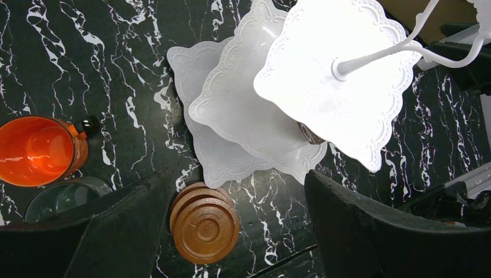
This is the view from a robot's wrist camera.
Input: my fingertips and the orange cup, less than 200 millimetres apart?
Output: no
